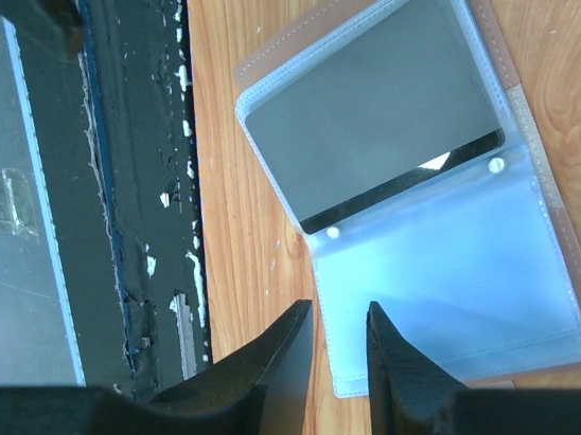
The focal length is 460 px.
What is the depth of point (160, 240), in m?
0.25
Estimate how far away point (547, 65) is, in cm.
14.6
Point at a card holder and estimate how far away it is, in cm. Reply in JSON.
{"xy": [385, 115], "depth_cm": 15.8}
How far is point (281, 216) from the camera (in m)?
0.21
